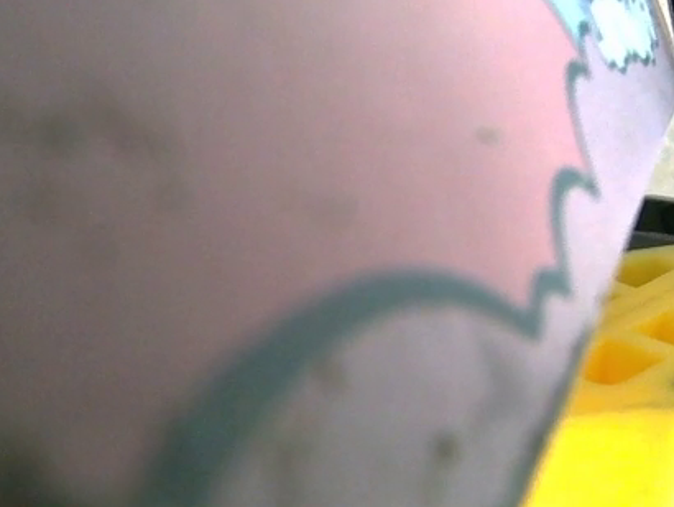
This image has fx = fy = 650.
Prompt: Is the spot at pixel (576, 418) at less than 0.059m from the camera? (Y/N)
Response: N

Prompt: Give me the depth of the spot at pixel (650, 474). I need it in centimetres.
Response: roughly 7.7cm

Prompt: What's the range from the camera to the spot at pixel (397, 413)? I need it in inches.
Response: roughly 2.4in

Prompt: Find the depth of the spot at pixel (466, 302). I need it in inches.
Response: roughly 2.7in

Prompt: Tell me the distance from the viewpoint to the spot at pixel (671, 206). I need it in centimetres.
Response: roughly 14.2cm

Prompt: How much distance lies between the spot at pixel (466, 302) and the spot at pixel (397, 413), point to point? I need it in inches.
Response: roughly 0.6in

